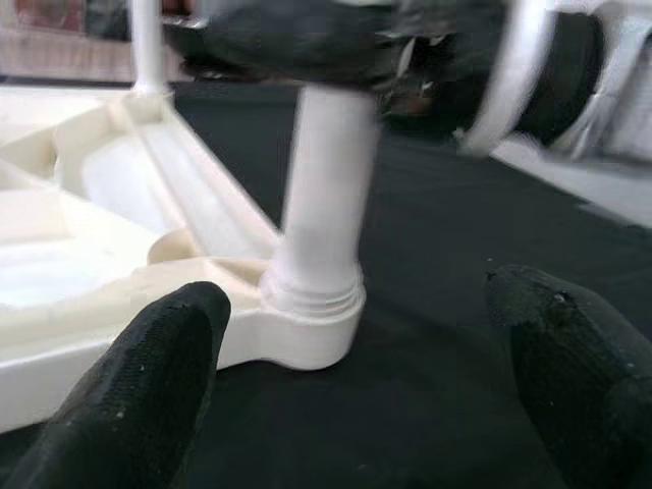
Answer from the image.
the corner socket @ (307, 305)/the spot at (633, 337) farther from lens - the corner socket @ (307, 305)
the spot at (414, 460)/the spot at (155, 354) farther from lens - the spot at (414, 460)
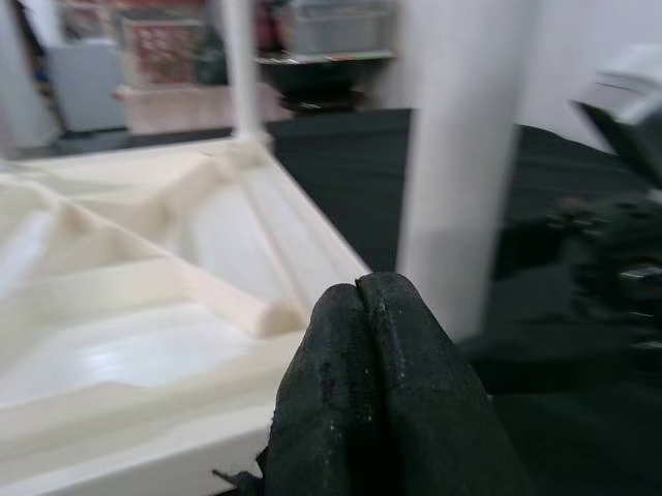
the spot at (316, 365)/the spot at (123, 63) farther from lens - the spot at (123, 63)
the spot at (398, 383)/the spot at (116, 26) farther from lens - the spot at (116, 26)
